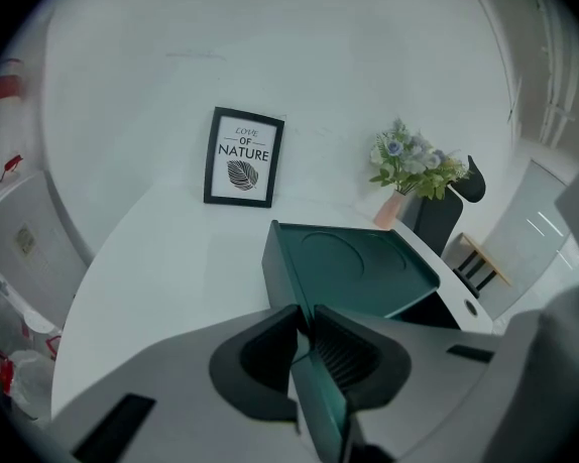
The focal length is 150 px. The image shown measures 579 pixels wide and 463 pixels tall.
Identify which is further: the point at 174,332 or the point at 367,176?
the point at 367,176

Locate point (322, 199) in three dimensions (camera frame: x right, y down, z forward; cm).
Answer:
(10.3, -10.3, 46.7)

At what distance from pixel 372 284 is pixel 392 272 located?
0.171 ft

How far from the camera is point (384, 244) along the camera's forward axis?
0.755 feet

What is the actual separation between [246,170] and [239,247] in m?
0.174

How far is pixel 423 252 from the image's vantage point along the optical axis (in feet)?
1.363

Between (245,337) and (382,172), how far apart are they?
1.623ft

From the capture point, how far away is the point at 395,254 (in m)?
0.215

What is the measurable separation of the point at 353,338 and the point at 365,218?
0.488 meters

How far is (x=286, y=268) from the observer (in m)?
0.135

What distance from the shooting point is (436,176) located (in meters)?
0.264

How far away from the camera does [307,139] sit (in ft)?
1.123

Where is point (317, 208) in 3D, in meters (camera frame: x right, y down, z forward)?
(0.079, -0.067, 0.427)

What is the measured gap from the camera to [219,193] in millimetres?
309

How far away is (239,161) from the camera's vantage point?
0.303m

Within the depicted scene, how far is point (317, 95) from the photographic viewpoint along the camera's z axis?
0.276m

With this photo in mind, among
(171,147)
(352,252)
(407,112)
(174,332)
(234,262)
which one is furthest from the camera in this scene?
(407,112)

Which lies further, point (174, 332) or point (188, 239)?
point (188, 239)

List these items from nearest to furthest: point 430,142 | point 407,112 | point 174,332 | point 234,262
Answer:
point 174,332
point 234,262
point 407,112
point 430,142

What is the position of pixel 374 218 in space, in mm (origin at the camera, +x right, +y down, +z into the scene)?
(290, -45, 473)

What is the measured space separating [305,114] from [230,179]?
0.744 feet

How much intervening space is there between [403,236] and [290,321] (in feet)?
1.824

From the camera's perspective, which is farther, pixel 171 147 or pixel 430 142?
pixel 430 142
